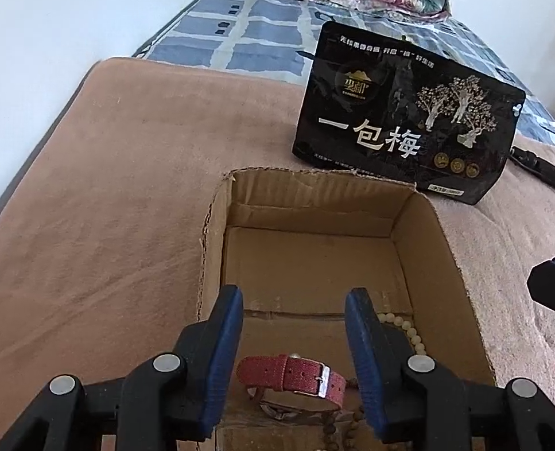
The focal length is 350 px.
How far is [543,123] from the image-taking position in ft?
2.150

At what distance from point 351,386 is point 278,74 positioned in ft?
1.510

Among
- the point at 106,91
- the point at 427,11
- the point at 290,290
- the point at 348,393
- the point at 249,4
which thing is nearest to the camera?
the point at 348,393

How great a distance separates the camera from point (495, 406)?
0.064 metres

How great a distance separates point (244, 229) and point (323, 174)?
0.263 ft

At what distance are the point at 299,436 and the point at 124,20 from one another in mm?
591

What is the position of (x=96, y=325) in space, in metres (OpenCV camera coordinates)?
(-0.130, 0.073, 0.224)

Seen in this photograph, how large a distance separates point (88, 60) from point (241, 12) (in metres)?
0.472

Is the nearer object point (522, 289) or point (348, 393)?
point (348, 393)

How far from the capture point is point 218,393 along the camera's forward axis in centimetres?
8.1

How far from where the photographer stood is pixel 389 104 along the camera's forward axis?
1.056 feet

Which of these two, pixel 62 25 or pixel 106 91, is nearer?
pixel 62 25

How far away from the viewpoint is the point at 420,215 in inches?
10.83

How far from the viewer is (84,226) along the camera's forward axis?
273 mm

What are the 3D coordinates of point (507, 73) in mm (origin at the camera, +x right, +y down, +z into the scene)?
(720, -470, 867)

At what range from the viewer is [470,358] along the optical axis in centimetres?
19.8

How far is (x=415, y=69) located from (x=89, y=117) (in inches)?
14.24

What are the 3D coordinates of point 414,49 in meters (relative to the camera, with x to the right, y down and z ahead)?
(0.130, -0.167, 0.290)

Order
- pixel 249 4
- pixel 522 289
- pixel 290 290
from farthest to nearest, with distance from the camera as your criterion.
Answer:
pixel 249 4 > pixel 522 289 > pixel 290 290

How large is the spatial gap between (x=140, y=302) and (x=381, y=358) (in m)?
0.205

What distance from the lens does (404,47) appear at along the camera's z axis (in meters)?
0.291

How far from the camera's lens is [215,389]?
0.080 meters

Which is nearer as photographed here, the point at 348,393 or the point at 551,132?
the point at 348,393
